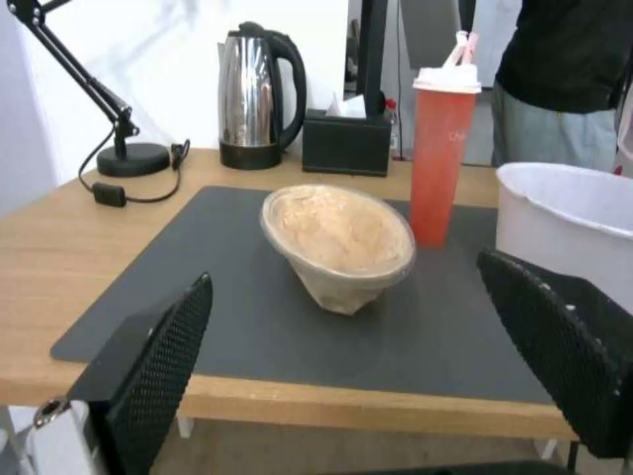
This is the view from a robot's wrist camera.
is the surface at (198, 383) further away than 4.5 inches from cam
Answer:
Yes
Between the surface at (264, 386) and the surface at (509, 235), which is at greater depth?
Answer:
I'd go with the surface at (509, 235).
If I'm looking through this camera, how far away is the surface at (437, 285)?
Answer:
Close to 16.1 inches.
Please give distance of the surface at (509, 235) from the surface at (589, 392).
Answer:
My estimate is 15.7 inches.
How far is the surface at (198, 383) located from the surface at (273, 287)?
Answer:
Roughly 5.3 inches in a straight line.
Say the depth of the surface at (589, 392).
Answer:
Around 2.9 inches.
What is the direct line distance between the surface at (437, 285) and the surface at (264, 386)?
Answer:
9.6 inches
